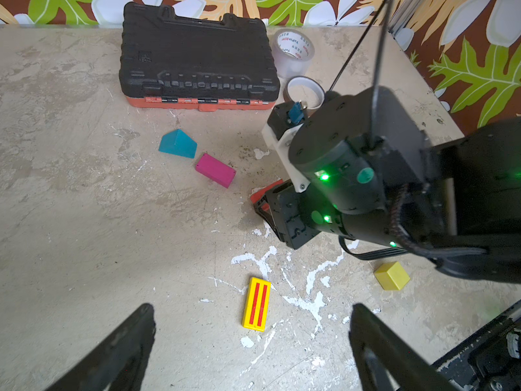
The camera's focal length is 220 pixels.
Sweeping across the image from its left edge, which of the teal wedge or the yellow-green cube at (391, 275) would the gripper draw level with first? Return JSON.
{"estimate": "the teal wedge"}
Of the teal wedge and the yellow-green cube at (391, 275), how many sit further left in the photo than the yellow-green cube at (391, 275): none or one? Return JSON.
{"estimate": "one"}
